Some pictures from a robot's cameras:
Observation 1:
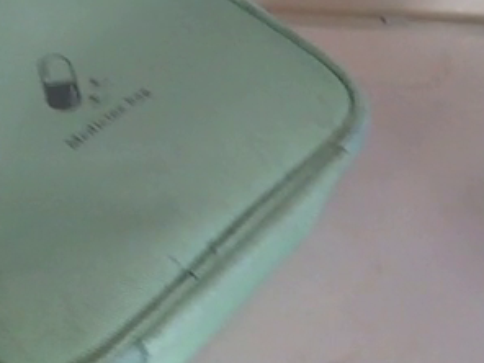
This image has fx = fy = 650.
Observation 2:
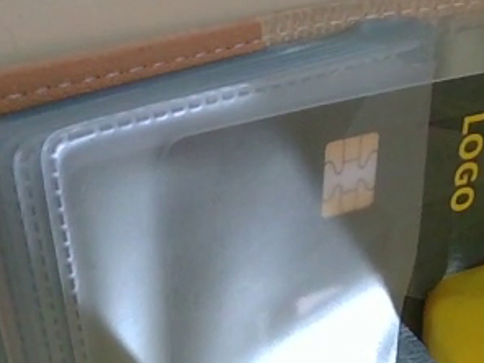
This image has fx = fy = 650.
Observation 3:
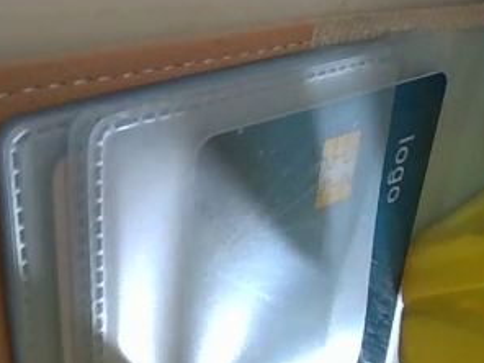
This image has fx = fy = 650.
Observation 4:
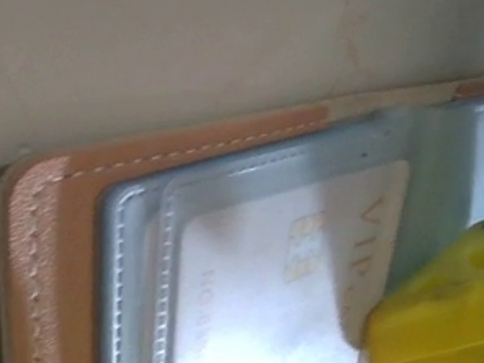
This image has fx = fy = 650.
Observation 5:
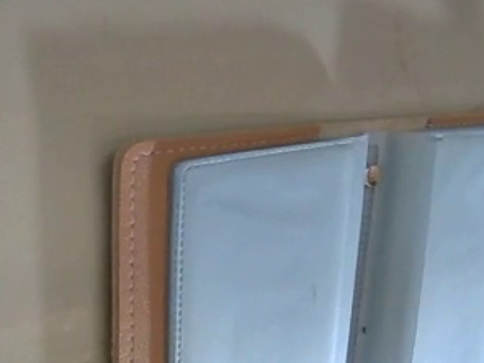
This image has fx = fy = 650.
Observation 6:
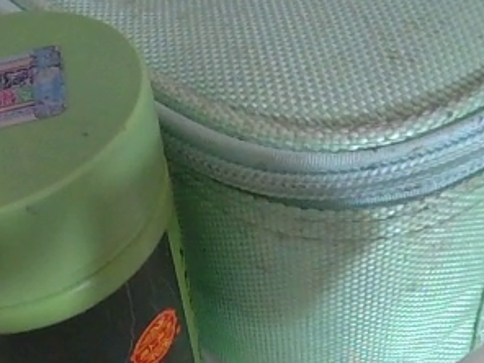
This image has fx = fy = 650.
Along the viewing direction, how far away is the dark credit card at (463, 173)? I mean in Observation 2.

10.1 cm

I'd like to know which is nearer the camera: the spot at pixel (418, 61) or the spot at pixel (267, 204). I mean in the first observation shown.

The spot at pixel (267, 204)

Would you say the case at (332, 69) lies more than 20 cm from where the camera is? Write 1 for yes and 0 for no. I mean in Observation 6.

0

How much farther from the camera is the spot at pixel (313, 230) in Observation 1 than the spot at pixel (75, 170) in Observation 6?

32.0 cm

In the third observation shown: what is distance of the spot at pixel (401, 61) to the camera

10.2 cm

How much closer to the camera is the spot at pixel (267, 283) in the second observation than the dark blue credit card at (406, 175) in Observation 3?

2.4 cm

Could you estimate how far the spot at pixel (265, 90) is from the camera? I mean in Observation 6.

11.0 cm

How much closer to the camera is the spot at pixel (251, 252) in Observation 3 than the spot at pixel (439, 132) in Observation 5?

9.8 cm

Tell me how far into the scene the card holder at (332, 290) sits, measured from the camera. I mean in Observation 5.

17.4 cm

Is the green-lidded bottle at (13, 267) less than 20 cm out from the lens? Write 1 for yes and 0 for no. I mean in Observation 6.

1

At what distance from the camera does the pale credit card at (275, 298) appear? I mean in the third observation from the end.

10.6 cm

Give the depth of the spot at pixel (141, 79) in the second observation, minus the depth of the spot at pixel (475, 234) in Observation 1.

-36.2 cm

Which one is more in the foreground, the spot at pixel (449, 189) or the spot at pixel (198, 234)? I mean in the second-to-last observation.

The spot at pixel (198, 234)

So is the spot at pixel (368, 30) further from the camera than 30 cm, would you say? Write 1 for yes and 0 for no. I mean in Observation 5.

0

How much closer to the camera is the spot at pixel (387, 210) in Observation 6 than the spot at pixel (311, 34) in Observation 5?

5.3 cm

